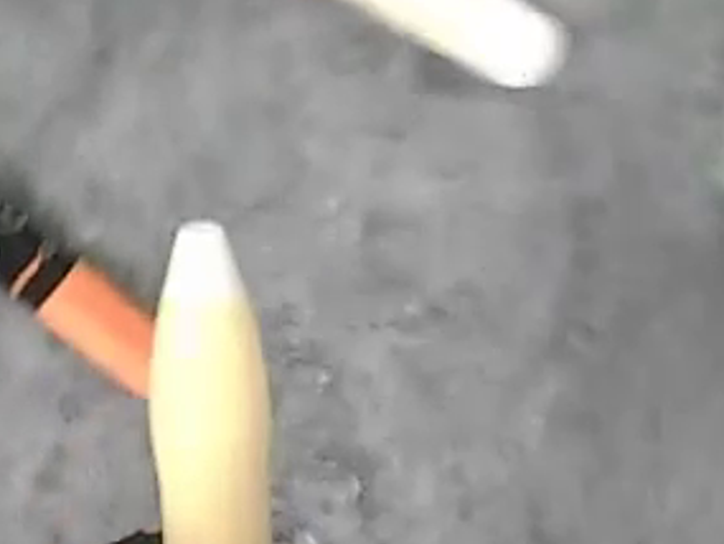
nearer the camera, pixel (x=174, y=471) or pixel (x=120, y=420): Pixel (x=174, y=471).
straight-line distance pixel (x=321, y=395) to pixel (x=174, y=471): 10 cm.
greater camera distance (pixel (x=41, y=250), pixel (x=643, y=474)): Pixel (x=643, y=474).
